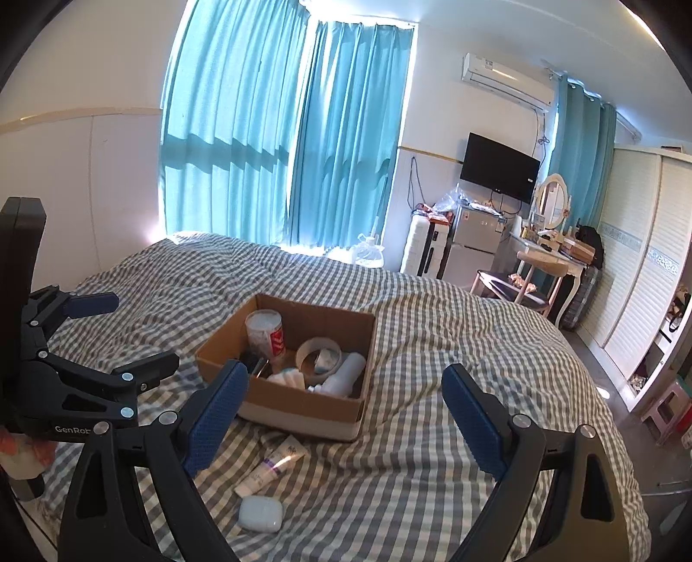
- Give the depth of the spot at pixel (370, 169) relative to the camera.
- Approx. 2252 millimeters
- what depth is the spot at pixel (232, 83) at
- Approx. 1037 millimeters
- The spot at pixel (128, 336) — depth?
- Approx. 344 millimeters
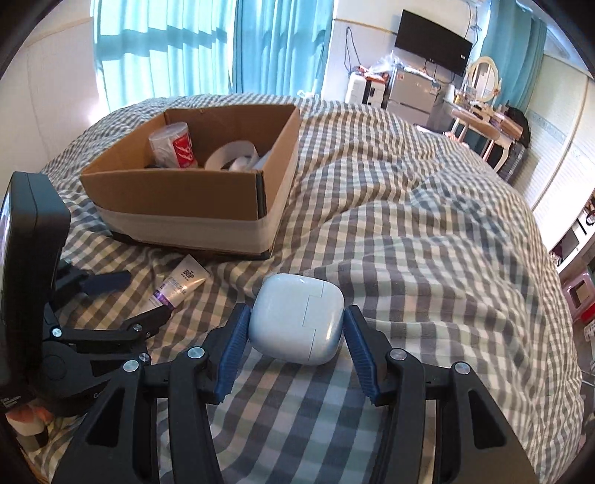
- Give the depth of the spot at pixel (141, 99) relative to the camera.
- Approx. 844 millimeters
- what depth is the spot at pixel (215, 142) at
- Approx. 309 millimeters
- The spot at pixel (228, 370) — depth?
- Approx. 73 millimeters
